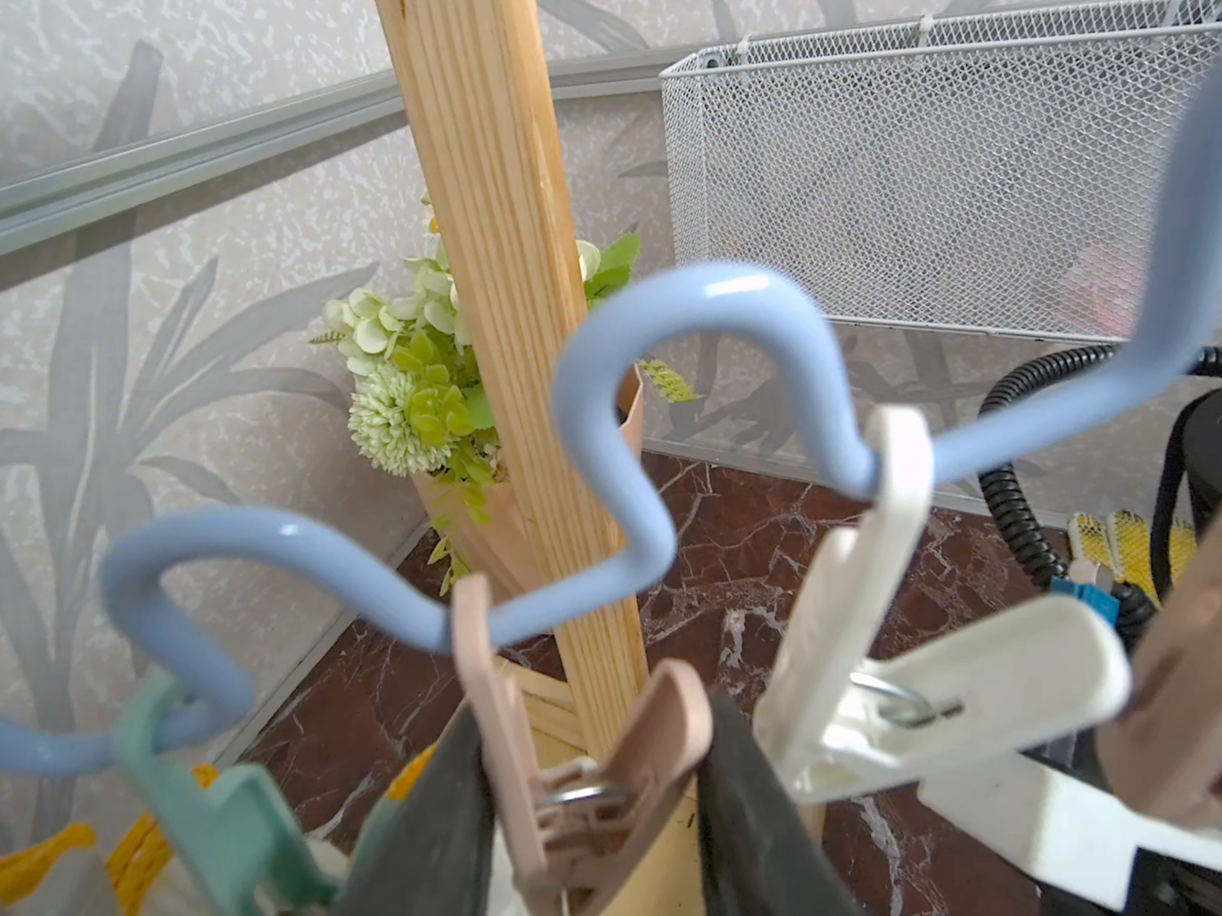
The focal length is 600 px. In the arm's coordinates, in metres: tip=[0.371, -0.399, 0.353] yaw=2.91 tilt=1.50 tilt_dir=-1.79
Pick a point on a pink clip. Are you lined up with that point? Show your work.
Pink clip: at (657, 737)
Spot straight below the gripper: (597, 726)
Gap right in the image ~ 0.010 m
Gap up in the image ~ -0.012 m
Image right, in the arm's axes = (cos(yaw), sin(yaw)) = (cos(2.91), sin(2.91)) = (-0.973, 0.230)
Image up, in the arm's axes = (-sin(yaw), cos(yaw)) = (-0.230, -0.973)
Move = gap right * image right + gap up * image up = 0.010 * (-0.973, 0.230) + (-0.012) * (-0.230, -0.973) = (-0.007, 0.014) m
Target = tip + move = (0.371, -0.399) + (-0.007, 0.014) = (0.364, -0.385) m
Distance to move = sqrt((-0.007)**2 + 0.014**2) = 0.016 m
Lined up (within 0.02 m)? 0.016 < 0.02, so yes
